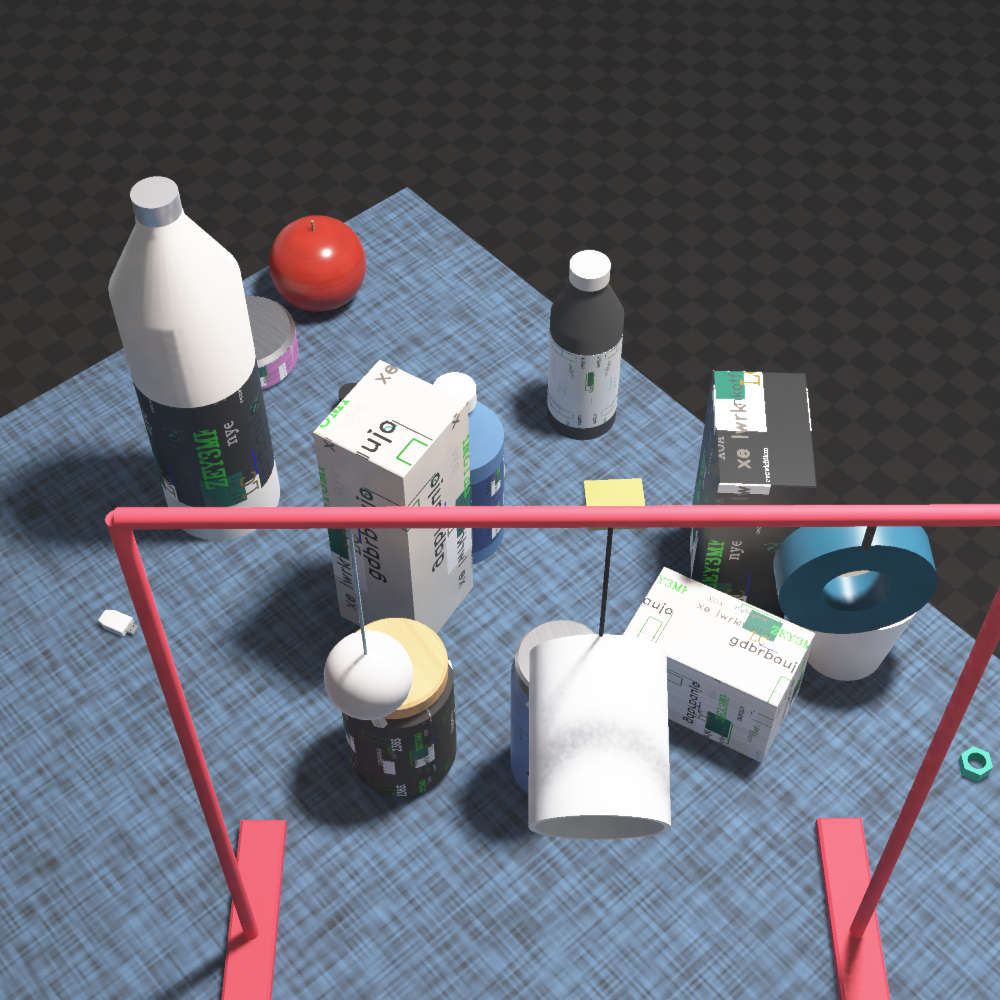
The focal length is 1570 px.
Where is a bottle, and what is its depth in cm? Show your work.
Pixel: (192, 360)
Opposite edges: (127, 357), (251, 334)
Size in the image = √((251 - 127)² + (357 - 334)²) = 126 px
True size ≈ 8.5 cm
Distance from the camera = focal length × true size / size in the image = 1570 × 8.5 / 126 = 105.9 cm
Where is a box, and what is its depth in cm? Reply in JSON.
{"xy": [751, 470], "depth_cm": 102.2}
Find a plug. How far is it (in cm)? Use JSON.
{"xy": [117, 623], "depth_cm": 115.3}
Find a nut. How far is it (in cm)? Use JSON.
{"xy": [978, 757], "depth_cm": 108.6}
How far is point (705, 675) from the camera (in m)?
1.044
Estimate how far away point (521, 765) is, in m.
1.046
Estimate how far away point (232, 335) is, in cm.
105.8
